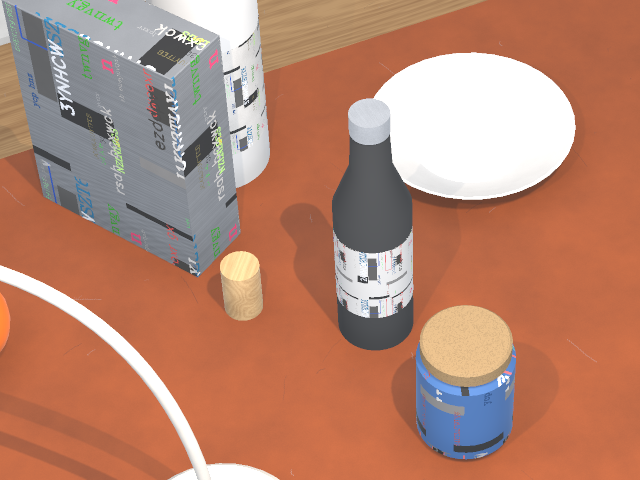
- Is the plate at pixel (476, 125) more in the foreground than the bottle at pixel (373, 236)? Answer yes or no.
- no
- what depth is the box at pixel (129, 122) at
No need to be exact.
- 5 ft
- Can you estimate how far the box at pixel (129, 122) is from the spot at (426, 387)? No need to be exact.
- 1 ft
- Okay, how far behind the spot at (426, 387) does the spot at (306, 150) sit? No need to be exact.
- 1 ft
